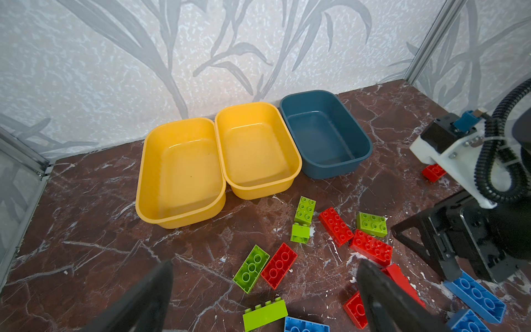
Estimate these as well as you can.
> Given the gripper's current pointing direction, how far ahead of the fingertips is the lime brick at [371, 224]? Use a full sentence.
Measured along the approach axis, the fingertips are short of the lime brick at [371, 224] by 0.21 m.
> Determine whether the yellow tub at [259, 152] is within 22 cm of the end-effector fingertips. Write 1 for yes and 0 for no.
0
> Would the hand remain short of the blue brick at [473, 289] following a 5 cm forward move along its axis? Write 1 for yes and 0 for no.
1
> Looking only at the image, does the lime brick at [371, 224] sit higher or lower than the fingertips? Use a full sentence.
In the image, the lime brick at [371, 224] appears higher than the fingertips.
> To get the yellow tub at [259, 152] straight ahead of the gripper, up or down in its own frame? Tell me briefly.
Move the gripper down.
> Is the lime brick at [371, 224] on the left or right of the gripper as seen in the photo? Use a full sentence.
Horizontally, the lime brick at [371, 224] is offset from the gripper to the right.
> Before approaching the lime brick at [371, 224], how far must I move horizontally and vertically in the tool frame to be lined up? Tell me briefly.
You'd move 0.21 m to the right and 0.17 m down.
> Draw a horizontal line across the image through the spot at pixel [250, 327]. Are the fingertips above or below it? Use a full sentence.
The fingertips appear above the spot at pixel [250, 327] in the image.
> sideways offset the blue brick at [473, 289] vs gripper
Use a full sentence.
Compared with the fingertips, the blue brick at [473, 289] sits off to the side by 0.33 m to the right.
